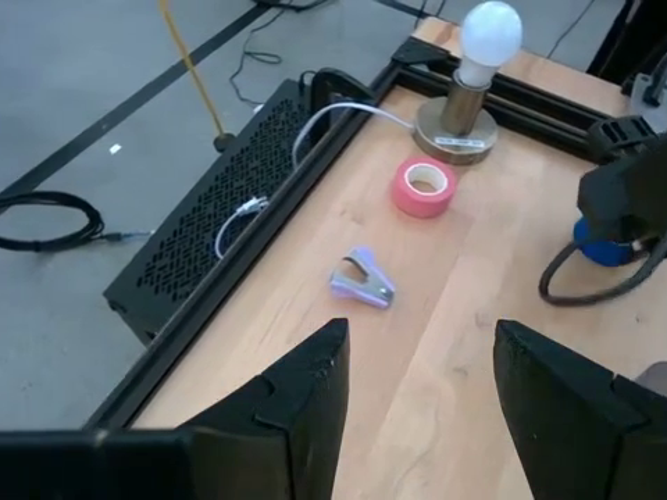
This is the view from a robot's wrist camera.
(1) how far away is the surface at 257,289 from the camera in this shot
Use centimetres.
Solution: approx. 39.4 cm
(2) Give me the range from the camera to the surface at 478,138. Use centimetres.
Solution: approx. 49.3 cm
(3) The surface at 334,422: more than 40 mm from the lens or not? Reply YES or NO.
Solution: YES
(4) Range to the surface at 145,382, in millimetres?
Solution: approx. 334 mm
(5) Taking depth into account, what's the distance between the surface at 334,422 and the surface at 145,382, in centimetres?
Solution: approx. 28.8 cm
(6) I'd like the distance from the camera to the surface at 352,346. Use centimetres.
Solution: approx. 36.8 cm
